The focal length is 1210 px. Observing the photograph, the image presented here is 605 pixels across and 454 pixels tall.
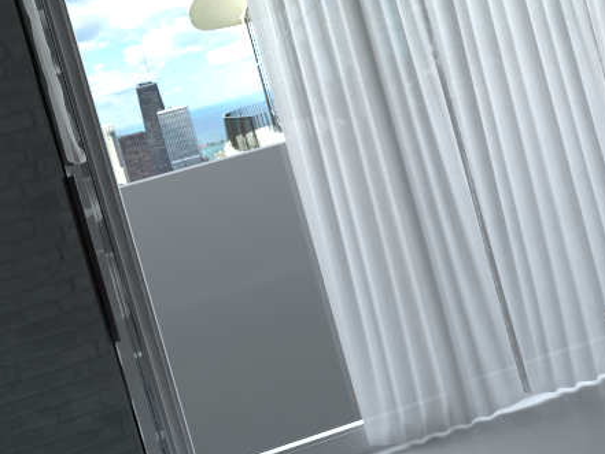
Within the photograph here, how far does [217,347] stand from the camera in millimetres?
4461

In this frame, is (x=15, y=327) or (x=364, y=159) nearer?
(x=15, y=327)

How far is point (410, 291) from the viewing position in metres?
4.39

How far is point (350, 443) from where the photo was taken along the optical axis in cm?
449

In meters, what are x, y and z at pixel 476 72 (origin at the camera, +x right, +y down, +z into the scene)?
(0.64, -0.57, 4.38)

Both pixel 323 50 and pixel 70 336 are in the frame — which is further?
pixel 323 50

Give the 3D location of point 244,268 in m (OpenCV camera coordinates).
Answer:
(-0.20, 0.15, 4.45)

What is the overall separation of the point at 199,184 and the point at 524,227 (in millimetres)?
1203

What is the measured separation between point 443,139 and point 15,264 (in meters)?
1.80

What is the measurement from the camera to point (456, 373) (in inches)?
174

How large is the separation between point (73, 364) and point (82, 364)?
23mm

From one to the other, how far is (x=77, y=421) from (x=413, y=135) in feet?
5.65

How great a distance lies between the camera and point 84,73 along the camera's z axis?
14.1 ft

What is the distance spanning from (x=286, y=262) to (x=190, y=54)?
83 cm

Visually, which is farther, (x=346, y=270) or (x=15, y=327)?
(x=346, y=270)

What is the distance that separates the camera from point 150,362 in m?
4.36

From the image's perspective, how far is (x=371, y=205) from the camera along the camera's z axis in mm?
4340

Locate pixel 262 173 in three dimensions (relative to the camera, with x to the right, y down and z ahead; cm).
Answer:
(-14, -20, 444)

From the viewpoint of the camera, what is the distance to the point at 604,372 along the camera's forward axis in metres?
4.54

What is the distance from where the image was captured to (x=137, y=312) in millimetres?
4364

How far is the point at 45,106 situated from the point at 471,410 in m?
2.09
